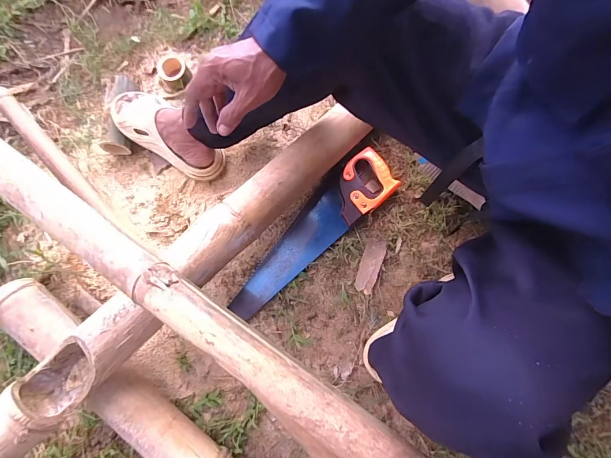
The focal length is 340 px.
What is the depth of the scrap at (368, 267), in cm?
69.4
